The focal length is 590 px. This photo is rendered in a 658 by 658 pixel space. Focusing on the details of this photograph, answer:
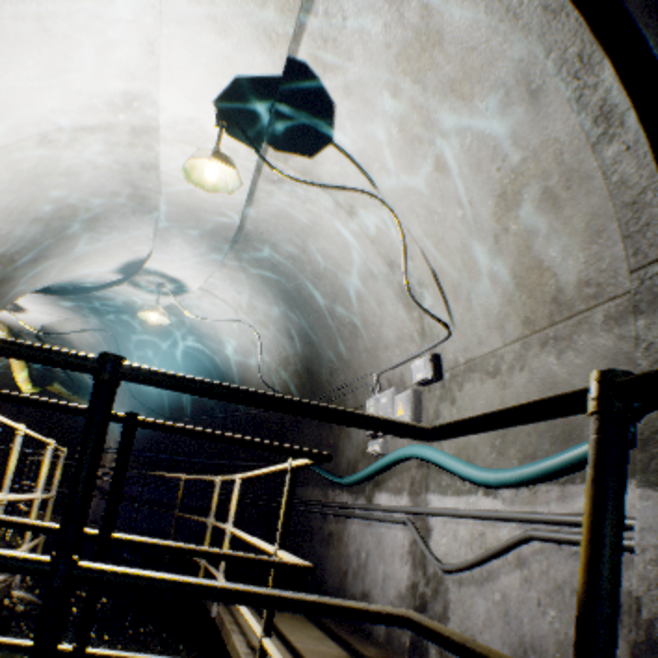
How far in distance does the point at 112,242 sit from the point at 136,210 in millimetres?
856

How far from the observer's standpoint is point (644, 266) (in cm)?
264

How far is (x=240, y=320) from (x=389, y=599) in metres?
4.60

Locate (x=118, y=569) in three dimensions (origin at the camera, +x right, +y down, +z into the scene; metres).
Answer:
(-0.51, 0.58, 1.35)

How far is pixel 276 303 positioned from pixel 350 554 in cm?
326

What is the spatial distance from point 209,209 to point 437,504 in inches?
141

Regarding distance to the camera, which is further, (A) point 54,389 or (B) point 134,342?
(A) point 54,389

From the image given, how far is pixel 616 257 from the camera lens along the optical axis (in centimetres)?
308

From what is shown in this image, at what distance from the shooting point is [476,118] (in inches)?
144

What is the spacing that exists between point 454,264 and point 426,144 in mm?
853

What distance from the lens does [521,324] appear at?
3.83 metres

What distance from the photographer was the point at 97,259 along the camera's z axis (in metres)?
7.46

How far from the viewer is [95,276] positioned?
324 inches

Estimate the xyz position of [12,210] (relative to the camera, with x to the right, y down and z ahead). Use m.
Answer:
(-2.89, -1.05, 5.41)

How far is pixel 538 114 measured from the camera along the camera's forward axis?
331 cm

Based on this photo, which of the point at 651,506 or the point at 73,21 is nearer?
the point at 651,506

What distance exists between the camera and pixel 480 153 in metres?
3.77

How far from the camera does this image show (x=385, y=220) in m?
4.94

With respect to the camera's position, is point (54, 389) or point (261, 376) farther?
point (54, 389)

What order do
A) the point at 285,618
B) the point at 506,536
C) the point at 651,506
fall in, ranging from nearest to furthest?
1. the point at 651,506
2. the point at 506,536
3. the point at 285,618

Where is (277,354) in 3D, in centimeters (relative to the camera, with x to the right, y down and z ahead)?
(-74, 39, 838)

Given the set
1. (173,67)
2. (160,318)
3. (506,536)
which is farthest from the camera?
(160,318)

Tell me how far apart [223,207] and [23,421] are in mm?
17281
